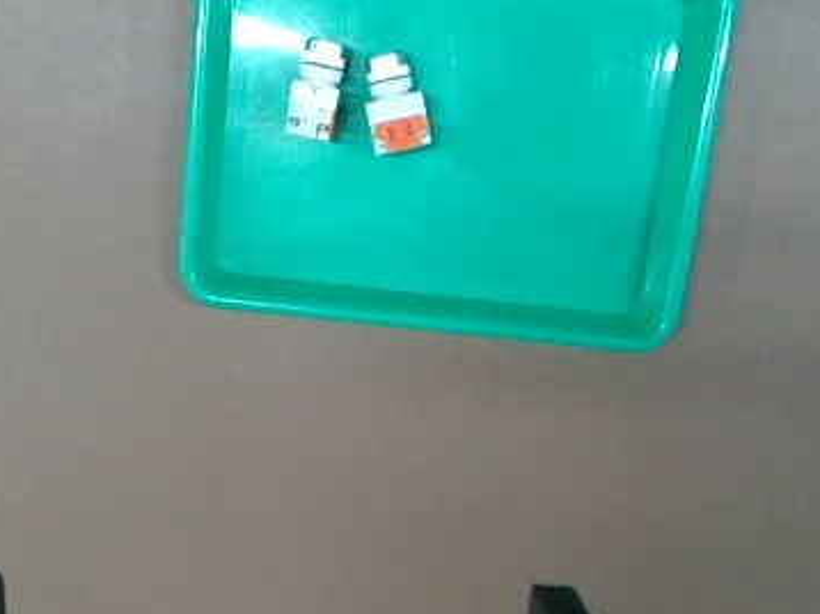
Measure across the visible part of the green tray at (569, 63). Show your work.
Physical span ≈ 33.3 cm
Edges: (191, 111), (706, 157)
Span in the image = √((706 − 191)² + (157 − 111)²) = 517 px
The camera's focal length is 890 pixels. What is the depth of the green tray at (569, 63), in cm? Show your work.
Depth = focal length × physical span ÷ span in the image = 890 × 33.3 ÷ 517 = 57.3 cm
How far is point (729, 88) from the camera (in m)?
0.577
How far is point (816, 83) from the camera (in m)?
0.574
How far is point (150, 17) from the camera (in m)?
0.587
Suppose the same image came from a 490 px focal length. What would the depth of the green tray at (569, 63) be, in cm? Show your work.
Depth = focal length × physical span ÷ span in the image = 490 × 33.3 ÷ 517 = 31.6 cm
